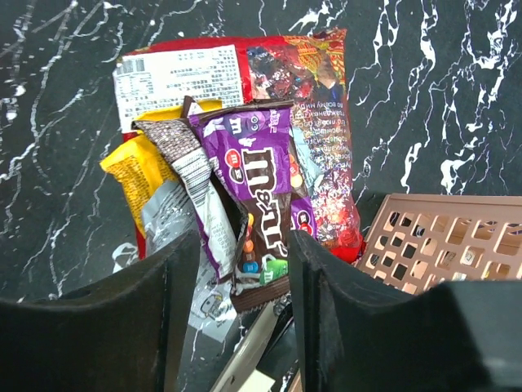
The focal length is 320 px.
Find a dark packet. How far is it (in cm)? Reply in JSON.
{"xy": [245, 140], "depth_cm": 19.1}
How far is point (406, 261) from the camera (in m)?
0.274
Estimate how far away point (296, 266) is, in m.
0.119
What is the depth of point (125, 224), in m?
0.289
